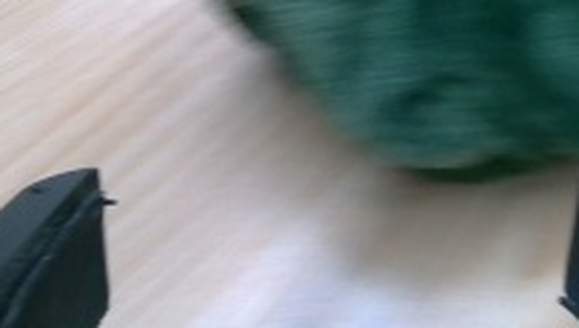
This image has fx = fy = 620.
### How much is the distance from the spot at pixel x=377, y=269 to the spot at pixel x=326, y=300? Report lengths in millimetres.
15 mm

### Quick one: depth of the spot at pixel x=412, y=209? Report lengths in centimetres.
16.7 cm

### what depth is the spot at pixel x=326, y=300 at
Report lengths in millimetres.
156 mm

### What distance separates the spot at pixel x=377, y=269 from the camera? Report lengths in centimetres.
15.9 cm

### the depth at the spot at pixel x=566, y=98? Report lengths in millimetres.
136 mm

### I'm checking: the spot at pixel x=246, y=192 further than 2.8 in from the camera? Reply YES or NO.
YES

